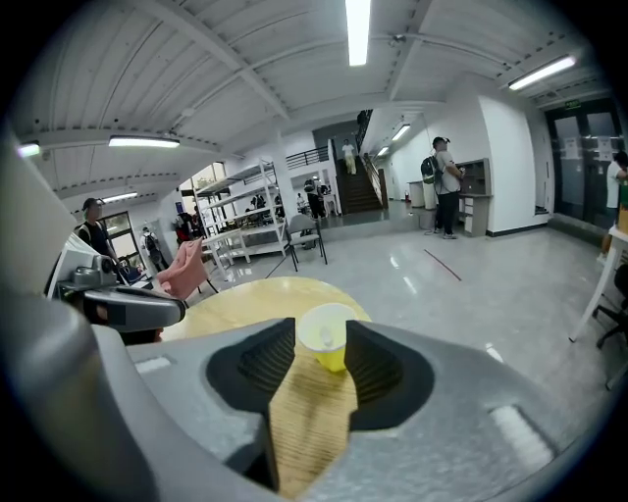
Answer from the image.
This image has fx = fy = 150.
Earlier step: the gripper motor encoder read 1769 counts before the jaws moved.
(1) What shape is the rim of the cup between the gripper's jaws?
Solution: Round
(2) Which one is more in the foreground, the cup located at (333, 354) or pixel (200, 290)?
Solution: the cup located at (333, 354)
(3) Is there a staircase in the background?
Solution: Yes, there is a staircase at the back of the room.
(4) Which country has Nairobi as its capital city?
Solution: Nairobi is the capital city of Kenya.
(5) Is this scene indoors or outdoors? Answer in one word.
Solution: Indoors
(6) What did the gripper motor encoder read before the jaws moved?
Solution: The gripper motor encoder read 1769 counts.
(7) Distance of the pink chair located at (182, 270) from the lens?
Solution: 1.47m
